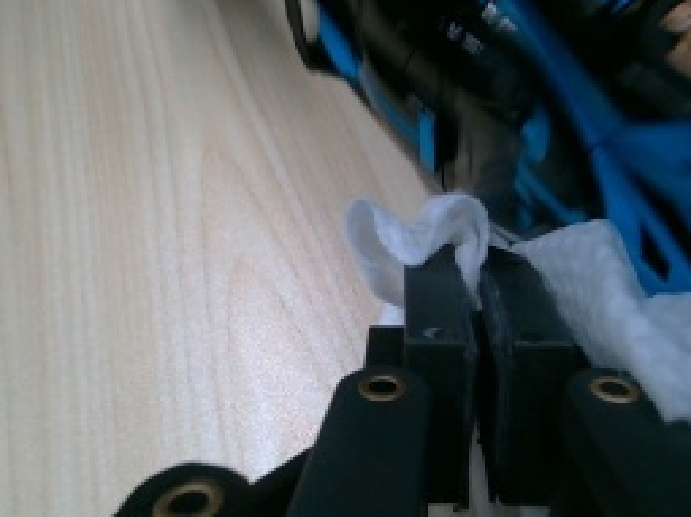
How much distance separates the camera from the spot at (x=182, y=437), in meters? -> 0.122 m.
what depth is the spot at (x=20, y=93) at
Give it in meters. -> 0.190 m.
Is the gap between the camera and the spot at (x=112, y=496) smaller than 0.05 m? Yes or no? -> No.
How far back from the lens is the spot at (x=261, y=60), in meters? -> 0.175 m.
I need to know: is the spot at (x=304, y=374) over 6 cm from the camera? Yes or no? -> Yes.
